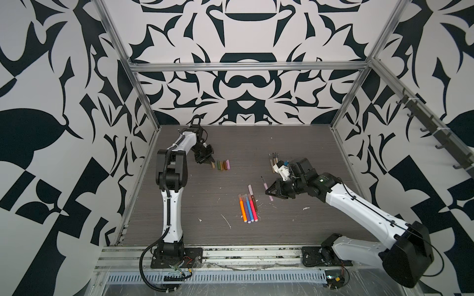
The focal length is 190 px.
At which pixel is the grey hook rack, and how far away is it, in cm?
(449, 143), 55.8 cm
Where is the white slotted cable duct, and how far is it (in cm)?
(294, 276), 71.3 cm
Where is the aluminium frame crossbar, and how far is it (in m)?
(214, 66), 0.972 m
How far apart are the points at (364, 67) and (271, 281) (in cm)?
107.3
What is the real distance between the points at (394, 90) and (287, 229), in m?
0.73
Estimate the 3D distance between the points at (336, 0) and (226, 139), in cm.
86.2
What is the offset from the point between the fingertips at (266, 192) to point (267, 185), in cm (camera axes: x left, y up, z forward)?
-0.5, 2.8, 1.4
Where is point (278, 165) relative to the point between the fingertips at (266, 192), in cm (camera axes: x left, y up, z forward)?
-4.6, 11.6, -1.2
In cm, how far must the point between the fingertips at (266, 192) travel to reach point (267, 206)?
15.8
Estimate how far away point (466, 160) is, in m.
0.51
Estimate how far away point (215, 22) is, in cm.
81.5
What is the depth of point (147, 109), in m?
1.14
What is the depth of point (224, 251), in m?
0.78
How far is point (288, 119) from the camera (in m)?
1.25
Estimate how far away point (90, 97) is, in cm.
71.6
